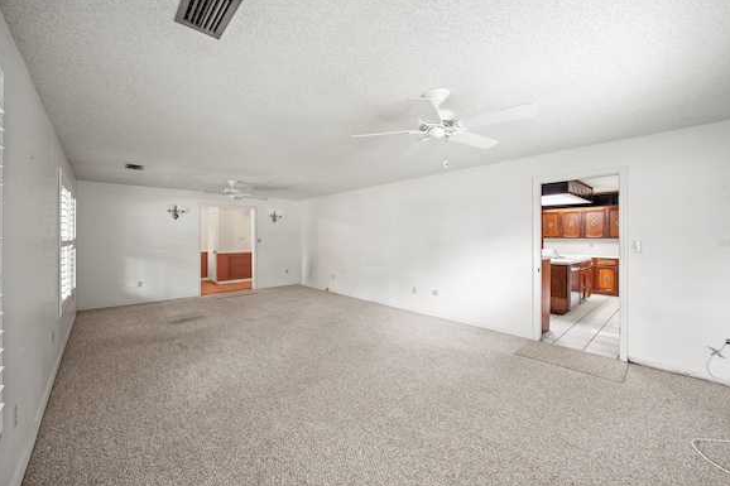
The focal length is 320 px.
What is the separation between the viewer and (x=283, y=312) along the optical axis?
18.0 feet

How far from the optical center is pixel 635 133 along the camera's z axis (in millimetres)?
3272

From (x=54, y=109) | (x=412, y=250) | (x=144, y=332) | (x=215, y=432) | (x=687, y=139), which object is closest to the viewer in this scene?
(x=215, y=432)

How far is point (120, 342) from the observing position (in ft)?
12.6

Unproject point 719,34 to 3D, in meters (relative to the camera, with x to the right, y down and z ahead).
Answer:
(1.91, -1.12, 1.74)

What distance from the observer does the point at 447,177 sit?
5.11 metres

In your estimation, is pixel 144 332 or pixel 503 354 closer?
pixel 503 354

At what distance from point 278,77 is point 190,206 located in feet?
18.5

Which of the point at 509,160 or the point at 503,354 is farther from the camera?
the point at 509,160

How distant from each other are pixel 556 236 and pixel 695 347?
5293mm

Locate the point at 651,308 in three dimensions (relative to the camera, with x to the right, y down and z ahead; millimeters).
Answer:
(2965, 678, 3348)

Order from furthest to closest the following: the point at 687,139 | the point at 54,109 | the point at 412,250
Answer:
the point at 412,250, the point at 687,139, the point at 54,109

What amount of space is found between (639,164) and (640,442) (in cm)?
272

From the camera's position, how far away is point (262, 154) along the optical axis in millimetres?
3969

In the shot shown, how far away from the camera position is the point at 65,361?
3210 mm

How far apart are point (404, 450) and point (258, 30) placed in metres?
2.55

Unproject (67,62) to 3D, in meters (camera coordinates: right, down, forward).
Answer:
(-1.85, -1.12, 1.93)

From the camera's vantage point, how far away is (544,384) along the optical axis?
9.51 ft

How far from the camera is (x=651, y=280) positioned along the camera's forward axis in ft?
11.0

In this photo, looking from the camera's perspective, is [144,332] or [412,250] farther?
[412,250]

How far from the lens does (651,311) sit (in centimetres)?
335

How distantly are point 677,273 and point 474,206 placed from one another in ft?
7.58

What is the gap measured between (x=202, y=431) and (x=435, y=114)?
2673mm
